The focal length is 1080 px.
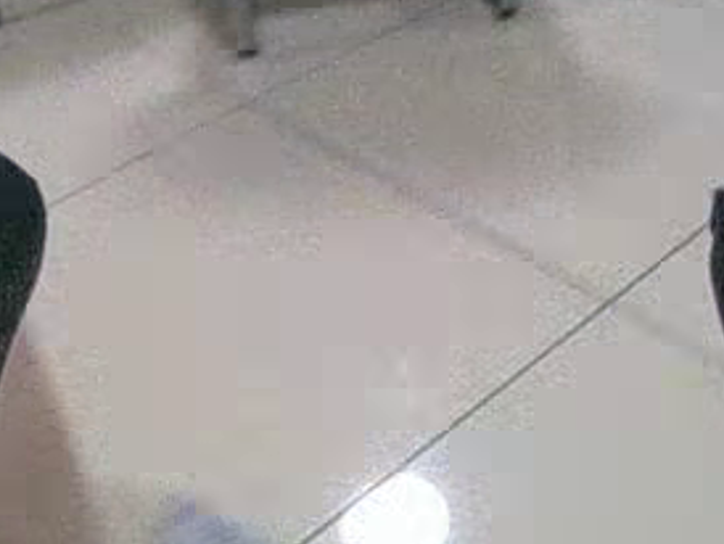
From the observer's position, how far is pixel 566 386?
3.101 ft

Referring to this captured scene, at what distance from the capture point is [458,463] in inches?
35.18

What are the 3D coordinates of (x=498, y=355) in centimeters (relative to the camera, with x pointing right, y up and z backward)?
(11.8, -7.2, -97.9)

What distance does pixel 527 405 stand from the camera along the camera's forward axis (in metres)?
0.933

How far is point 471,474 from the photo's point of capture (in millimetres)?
886

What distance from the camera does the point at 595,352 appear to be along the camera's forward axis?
3.186 ft

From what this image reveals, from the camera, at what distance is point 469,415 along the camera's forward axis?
0.929 meters

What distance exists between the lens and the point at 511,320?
1.009m

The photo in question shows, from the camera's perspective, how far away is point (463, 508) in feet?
2.827

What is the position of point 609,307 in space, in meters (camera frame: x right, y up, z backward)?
(0.223, -0.031, -1.012)

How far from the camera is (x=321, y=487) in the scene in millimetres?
883
